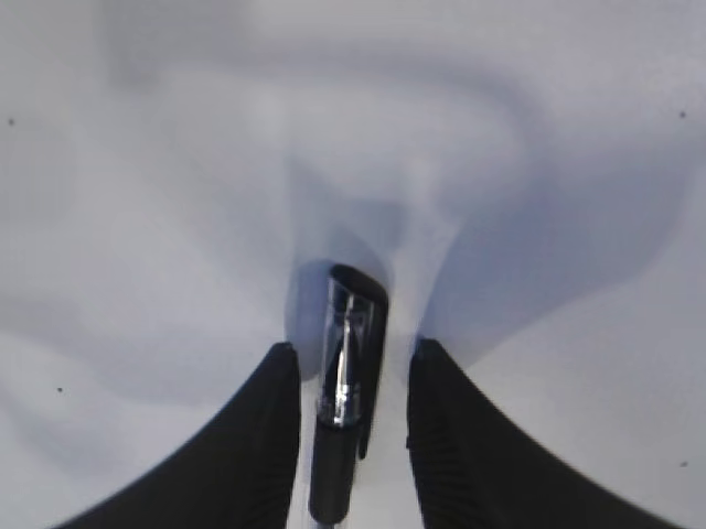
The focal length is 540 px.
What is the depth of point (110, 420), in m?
0.141
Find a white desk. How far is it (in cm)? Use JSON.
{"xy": [166, 165], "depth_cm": 10.9}
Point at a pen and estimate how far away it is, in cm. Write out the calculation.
Pixel: (344, 387)
Edges: (319, 395), (375, 400)
Size in the image = sqrt((375 - 319)**2 + (400 - 395)**2) = 56 px
Real size ~ 1.3 cm
Depth = focal length * real size / size in the image = 540 * 1.3 / 56 = 12.5 cm
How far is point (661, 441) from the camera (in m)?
0.122
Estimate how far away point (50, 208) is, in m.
0.117
